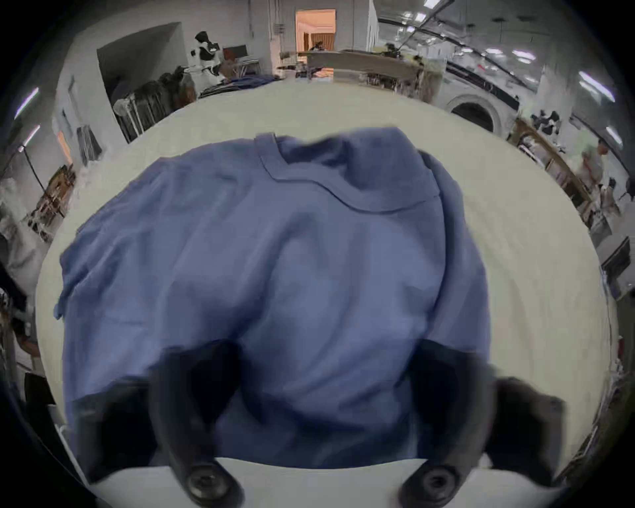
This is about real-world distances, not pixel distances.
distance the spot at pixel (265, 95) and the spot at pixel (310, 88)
About 13.7 cm apart.
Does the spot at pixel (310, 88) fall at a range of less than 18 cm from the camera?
no
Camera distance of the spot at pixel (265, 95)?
Maybe 35.8 cm.
